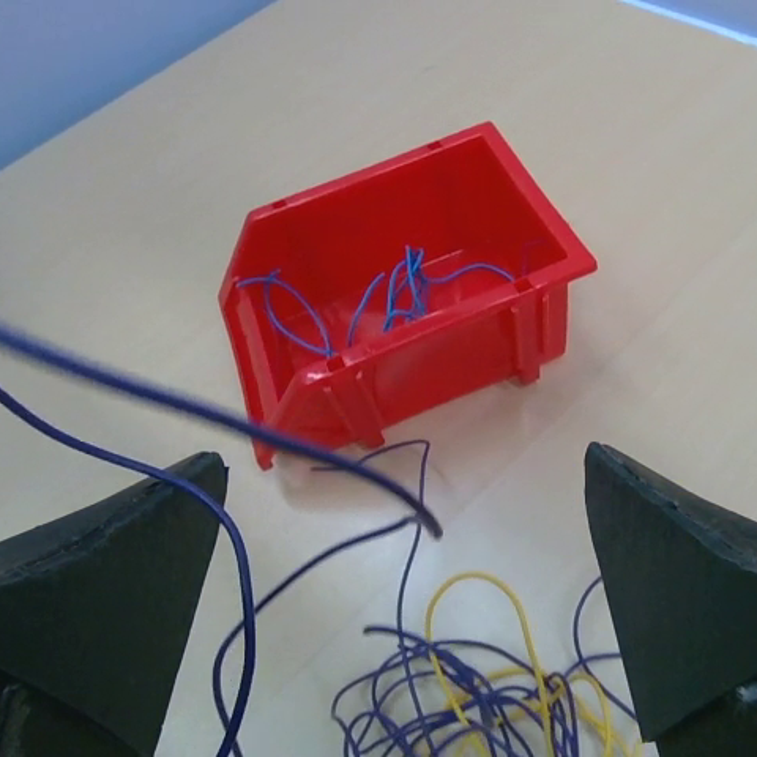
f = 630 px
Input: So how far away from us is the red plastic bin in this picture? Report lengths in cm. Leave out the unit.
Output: 35.6
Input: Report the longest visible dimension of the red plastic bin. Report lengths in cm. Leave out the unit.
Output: 18.4
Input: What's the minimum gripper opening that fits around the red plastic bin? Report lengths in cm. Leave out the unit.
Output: 13.0
